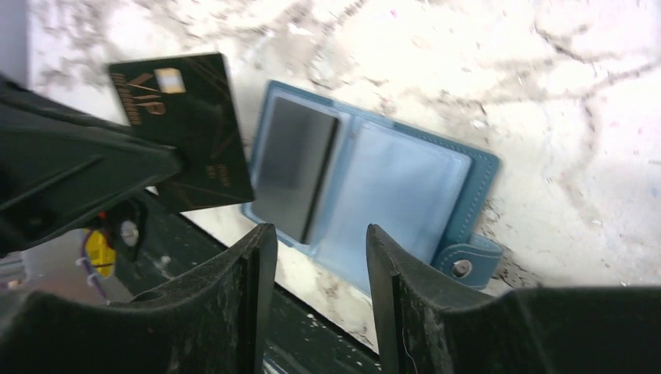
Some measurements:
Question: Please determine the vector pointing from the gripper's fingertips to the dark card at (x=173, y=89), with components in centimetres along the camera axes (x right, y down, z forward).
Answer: (-7.0, -6.6, 1.0)

